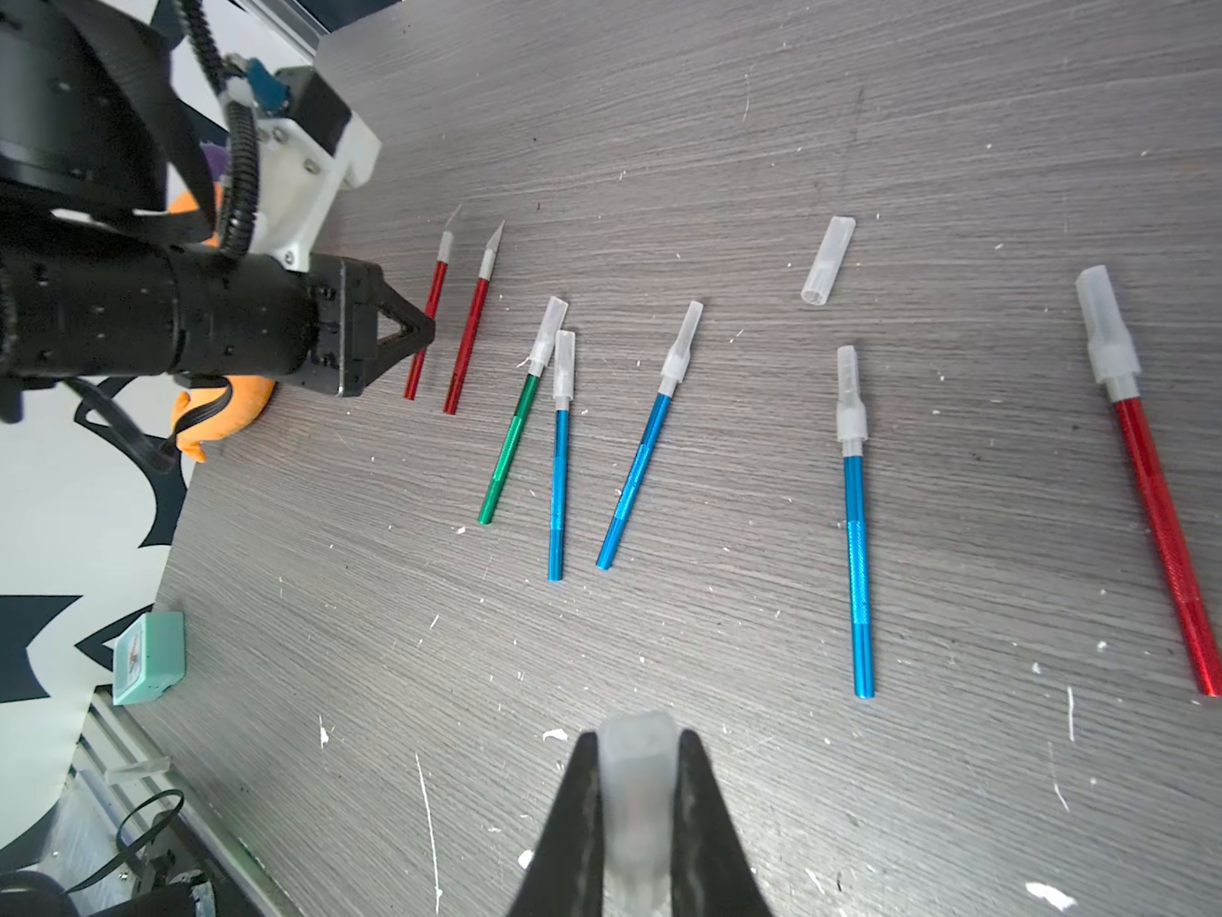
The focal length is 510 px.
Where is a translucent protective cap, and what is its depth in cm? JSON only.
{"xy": [565, 335], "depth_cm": 32.4}
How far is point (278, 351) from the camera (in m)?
0.251
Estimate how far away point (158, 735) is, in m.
0.487
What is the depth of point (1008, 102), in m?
0.232
